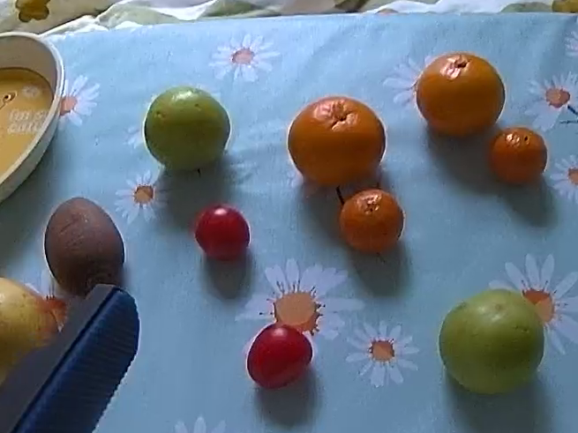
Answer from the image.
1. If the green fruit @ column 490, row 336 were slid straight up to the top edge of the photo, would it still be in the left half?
No
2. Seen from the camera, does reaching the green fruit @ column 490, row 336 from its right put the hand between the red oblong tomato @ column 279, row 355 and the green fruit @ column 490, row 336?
No
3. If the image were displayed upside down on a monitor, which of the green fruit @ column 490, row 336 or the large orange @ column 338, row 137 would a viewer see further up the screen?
The green fruit
